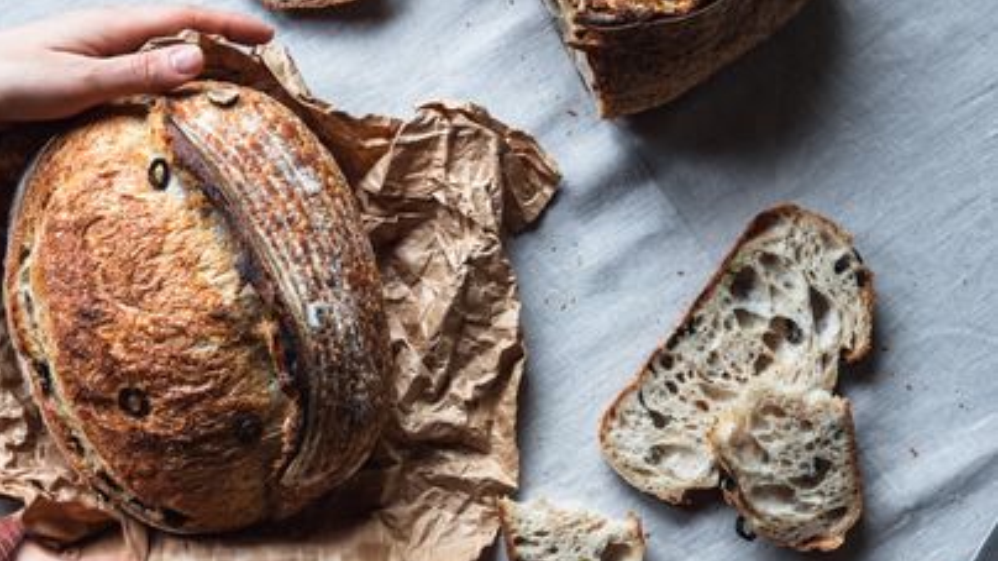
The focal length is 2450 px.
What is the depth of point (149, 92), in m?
1.256
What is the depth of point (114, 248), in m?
1.207
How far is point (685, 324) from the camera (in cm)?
132.7
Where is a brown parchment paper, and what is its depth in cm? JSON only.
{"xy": [421, 448], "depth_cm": 132.9}
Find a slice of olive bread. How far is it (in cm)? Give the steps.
Position in the image: (742, 347)
Opposite edges: (621, 475), (848, 236)
Size in the image = √((848 − 621)² + (475 − 236)²) = 330 px
Actual size ≈ 17.9 cm
Distance from the camera = focal length × actual size / size in the image = 2450 × 17.9 / 330 = 132.9 cm
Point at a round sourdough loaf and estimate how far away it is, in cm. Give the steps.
Position in the image: (198, 310)
Opposite edges: (139, 102), (258, 517)
Size in the image = √((258 − 139)² + (517 − 102)²) = 432 px
Actual size ≈ 21.5 cm
Distance from the camera = focal length × actual size / size in the image = 2450 × 21.5 / 432 = 121.9 cm
